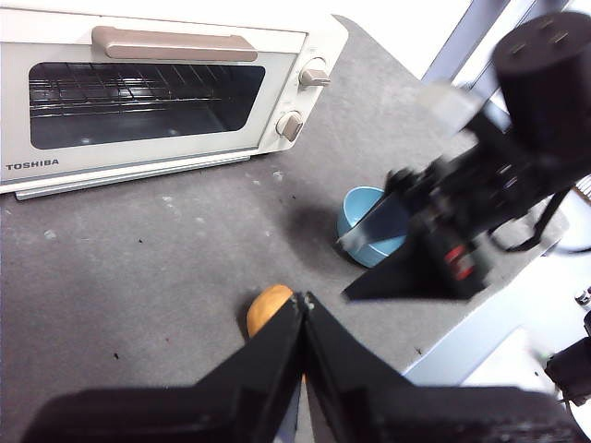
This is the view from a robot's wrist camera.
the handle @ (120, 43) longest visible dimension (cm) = 13
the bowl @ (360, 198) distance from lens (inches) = 22
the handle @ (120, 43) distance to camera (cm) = 30
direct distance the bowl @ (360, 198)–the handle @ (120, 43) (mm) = 337
